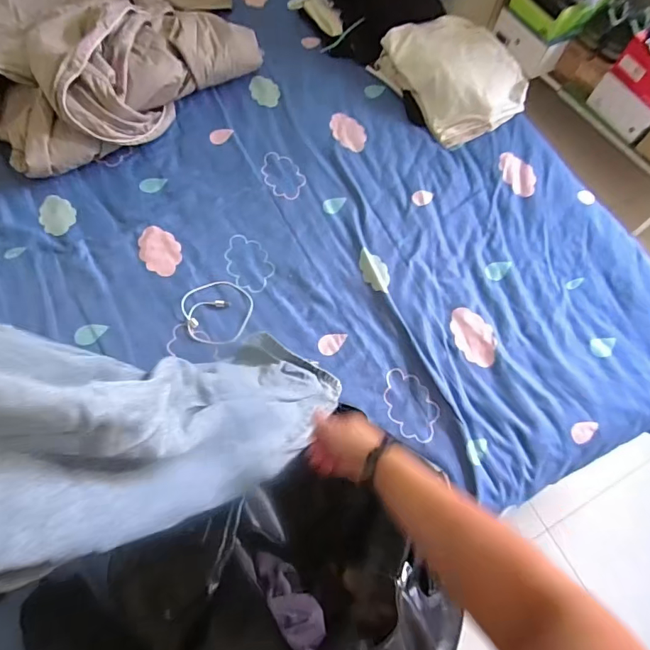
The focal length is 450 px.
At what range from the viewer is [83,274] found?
0.958m

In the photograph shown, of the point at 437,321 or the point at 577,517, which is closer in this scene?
the point at 437,321

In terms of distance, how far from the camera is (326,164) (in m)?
1.097

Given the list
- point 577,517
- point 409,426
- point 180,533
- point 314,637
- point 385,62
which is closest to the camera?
point 314,637

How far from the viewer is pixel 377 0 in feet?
3.795

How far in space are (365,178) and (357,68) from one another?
407 millimetres

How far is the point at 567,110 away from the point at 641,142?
0.369m

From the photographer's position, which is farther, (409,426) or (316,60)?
(316,60)

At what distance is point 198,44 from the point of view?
1098mm

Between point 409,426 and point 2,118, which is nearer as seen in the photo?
point 409,426

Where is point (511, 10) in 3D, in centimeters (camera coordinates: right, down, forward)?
(77.3, -130.3, 185.9)

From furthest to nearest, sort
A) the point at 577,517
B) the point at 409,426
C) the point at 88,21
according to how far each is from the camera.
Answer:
the point at 577,517, the point at 88,21, the point at 409,426

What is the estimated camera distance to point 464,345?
0.930 m

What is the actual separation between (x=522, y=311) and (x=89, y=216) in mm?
990

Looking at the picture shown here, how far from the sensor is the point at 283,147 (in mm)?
1124

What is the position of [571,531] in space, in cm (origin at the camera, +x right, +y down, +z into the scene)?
(106.1, 88.7, 193.6)

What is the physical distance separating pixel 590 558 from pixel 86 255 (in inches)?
87.01

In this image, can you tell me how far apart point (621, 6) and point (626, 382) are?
1.474 meters

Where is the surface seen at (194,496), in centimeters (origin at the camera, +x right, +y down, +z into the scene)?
(-14.1, 18.5, 48.8)

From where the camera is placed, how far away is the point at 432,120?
3.768 feet

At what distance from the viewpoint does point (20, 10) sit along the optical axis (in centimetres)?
127.8

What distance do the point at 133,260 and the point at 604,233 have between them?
1.087 m

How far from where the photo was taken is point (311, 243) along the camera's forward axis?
1.004 meters
